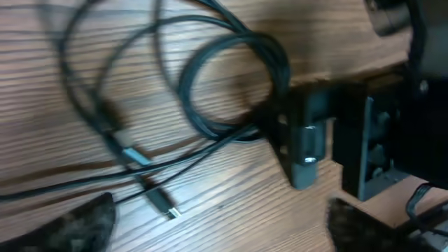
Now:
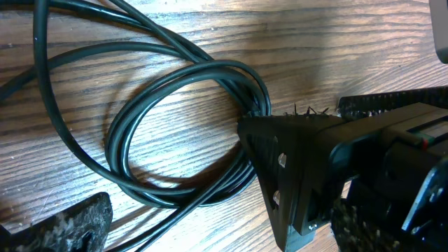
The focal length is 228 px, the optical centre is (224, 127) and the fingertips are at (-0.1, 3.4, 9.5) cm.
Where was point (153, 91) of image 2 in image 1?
[218, 43]
